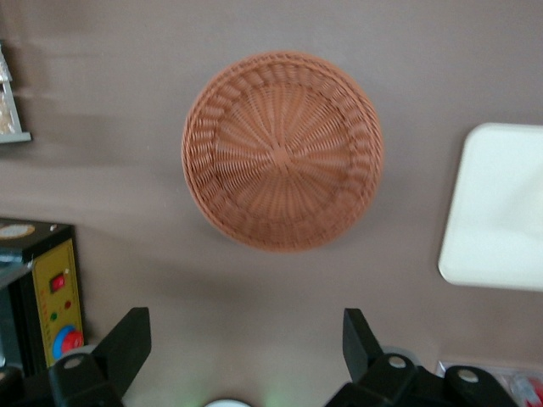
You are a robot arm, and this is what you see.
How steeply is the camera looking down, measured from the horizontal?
75 degrees
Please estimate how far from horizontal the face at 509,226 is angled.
0 degrees
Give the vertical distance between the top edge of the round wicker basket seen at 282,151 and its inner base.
1.9 in
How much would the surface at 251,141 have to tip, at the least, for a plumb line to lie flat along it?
89 degrees
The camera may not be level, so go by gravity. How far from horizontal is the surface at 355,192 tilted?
53 degrees
